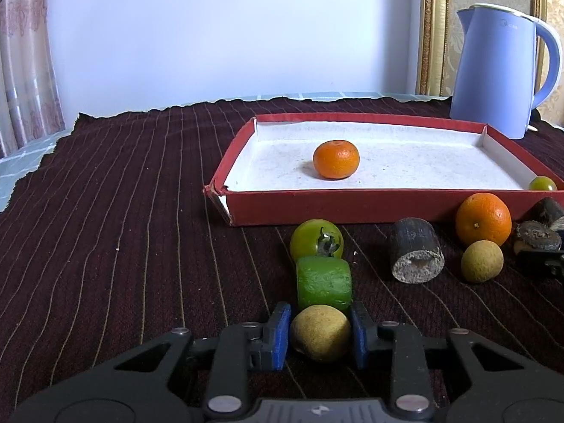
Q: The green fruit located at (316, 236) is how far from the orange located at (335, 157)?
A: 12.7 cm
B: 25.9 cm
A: A
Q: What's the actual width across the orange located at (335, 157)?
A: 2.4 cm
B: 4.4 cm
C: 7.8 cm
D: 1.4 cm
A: B
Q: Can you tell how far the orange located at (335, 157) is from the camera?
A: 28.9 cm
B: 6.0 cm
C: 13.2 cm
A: A
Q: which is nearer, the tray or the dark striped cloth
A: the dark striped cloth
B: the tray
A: A
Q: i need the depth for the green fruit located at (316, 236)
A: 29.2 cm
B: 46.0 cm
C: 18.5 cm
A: C
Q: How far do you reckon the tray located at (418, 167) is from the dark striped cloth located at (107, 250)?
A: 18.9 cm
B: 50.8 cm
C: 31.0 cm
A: C
